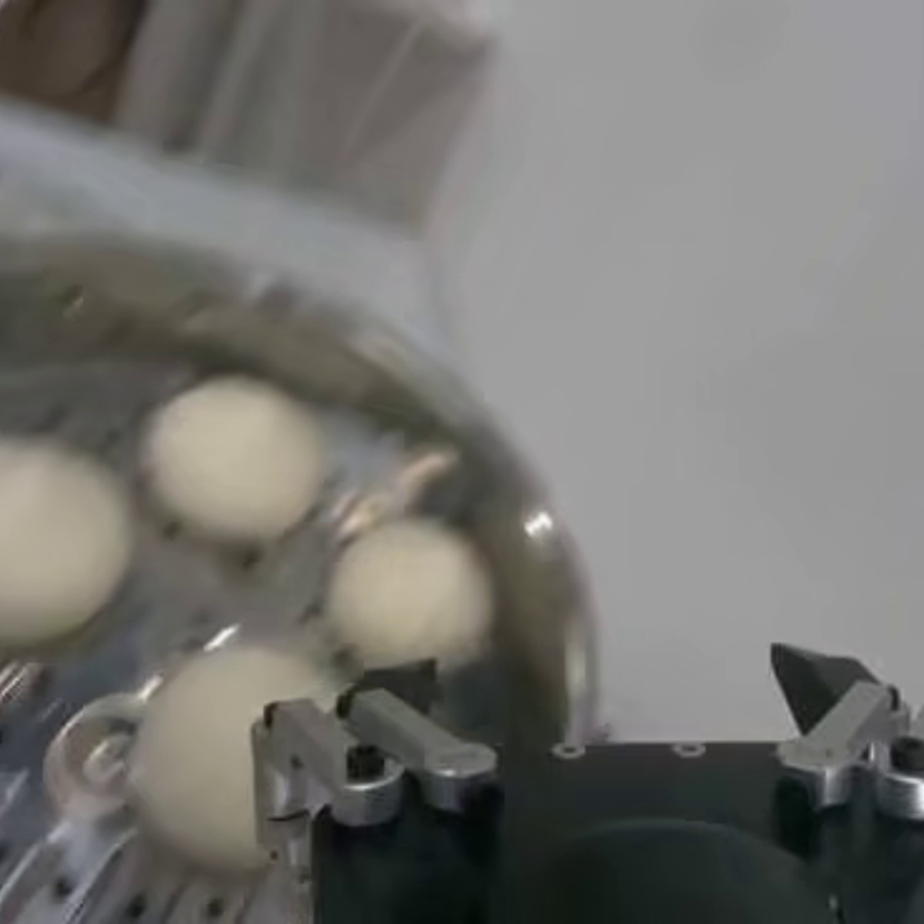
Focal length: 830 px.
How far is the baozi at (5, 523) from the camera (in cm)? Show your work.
Real span ≈ 7.3 cm
Opposite edges: (5, 438), (5, 646)
Span in pixels = 646 - 438 = 208 px
Distance from the camera = focal length × real span / span in pixels = 830 × 7.3 / 208 = 29.1 cm
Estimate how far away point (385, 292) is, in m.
0.801
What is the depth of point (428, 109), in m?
0.907
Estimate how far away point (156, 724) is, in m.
0.278
